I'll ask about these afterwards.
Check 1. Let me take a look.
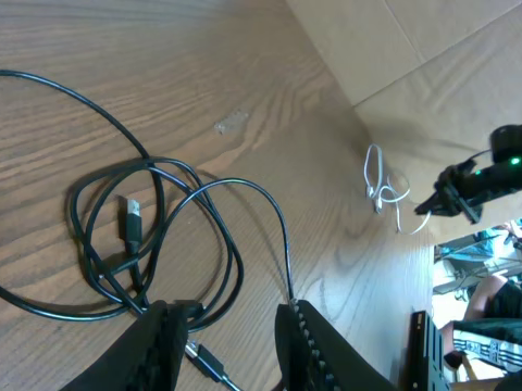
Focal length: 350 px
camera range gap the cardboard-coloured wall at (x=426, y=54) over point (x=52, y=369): 57.8 centimetres
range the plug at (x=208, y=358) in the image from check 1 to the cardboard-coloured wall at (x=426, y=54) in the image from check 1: 76.0 centimetres
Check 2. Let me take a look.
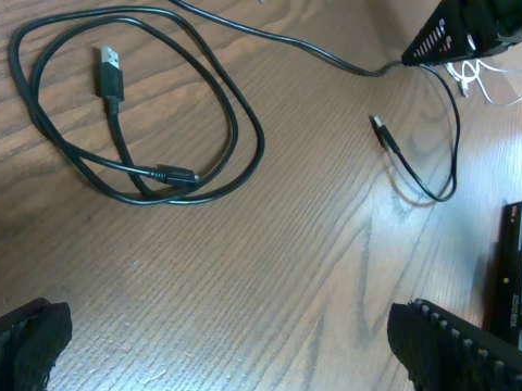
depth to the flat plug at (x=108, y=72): 20.8 centimetres
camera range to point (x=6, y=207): 16.4 centimetres
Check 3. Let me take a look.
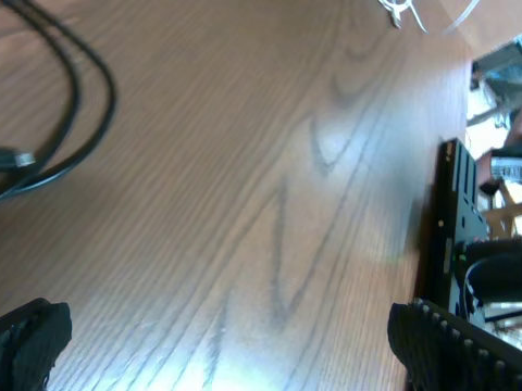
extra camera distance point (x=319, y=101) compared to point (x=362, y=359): 5.9 centimetres
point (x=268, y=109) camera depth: 30.0 centimetres
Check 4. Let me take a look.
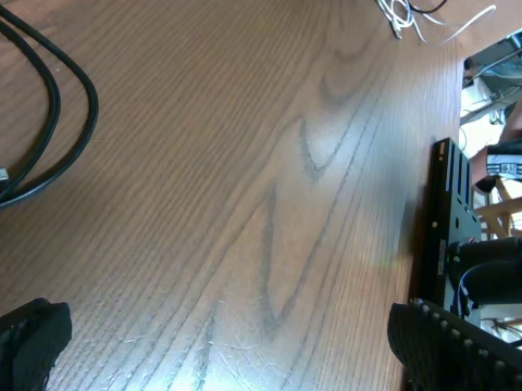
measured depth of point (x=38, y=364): 8.2 centimetres
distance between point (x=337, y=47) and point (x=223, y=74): 19.2 centimetres
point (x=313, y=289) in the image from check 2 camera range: 27.0 centimetres
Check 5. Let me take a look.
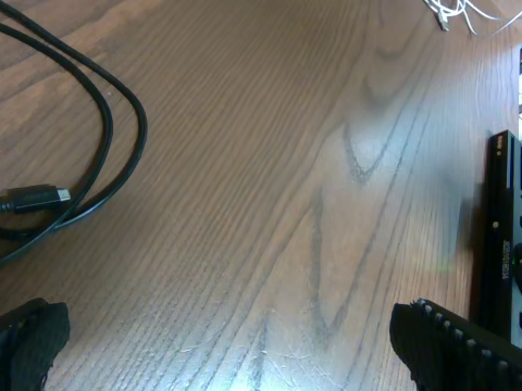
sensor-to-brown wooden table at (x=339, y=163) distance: 30.7 centimetres
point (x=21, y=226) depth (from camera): 16.5 centimetres
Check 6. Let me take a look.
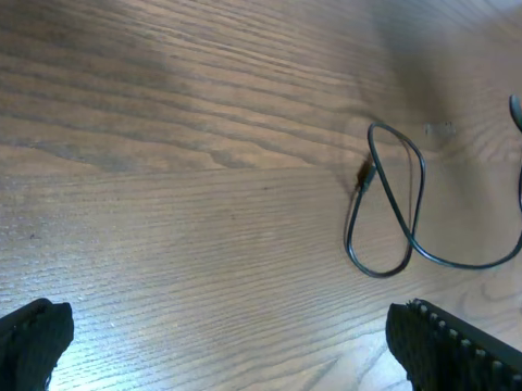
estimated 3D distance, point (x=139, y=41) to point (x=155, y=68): 1.9 centimetres
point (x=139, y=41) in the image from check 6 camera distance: 22.0 centimetres
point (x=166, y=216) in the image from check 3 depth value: 21.3 centimetres
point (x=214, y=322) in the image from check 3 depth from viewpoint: 21.5 centimetres
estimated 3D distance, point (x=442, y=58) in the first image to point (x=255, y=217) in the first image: 61.1 centimetres
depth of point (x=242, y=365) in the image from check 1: 29.6 centimetres
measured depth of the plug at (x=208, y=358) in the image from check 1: 26.2 centimetres
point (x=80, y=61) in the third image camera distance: 20.3 centimetres
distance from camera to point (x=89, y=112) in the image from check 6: 20.0 centimetres
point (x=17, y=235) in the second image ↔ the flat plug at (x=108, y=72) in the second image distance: 10.8 centimetres
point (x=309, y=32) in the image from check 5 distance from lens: 34.6 centimetres
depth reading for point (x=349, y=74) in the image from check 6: 35.6 centimetres
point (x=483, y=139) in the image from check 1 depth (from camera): 78.8 centimetres
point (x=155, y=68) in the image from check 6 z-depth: 22.7 centimetres
